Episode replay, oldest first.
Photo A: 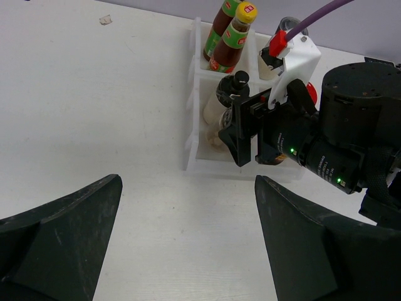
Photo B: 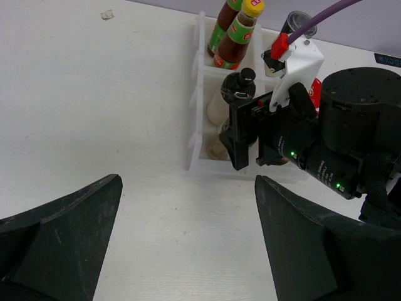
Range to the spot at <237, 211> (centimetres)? roughly 46.9 centimeters
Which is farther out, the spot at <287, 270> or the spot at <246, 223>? the spot at <246, 223>
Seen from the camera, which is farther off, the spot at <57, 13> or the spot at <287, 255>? the spot at <57, 13>
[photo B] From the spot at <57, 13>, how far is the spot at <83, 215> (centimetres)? roughly 56.2 centimeters
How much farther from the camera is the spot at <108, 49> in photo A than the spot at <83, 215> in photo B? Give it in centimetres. 42.0 centimeters
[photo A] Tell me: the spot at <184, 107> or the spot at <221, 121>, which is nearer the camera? the spot at <221, 121>
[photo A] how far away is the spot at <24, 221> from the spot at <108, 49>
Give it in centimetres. roughly 52.4 centimeters
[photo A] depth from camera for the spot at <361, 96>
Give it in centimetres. roughly 18.0 centimeters
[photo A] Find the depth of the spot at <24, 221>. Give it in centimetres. roughly 7.8 centimeters
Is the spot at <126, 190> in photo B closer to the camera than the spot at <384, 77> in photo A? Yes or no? no
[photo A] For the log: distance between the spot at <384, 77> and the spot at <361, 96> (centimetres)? roughly 2.9 centimeters
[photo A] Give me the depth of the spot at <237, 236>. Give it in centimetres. roughly 46.9 centimeters
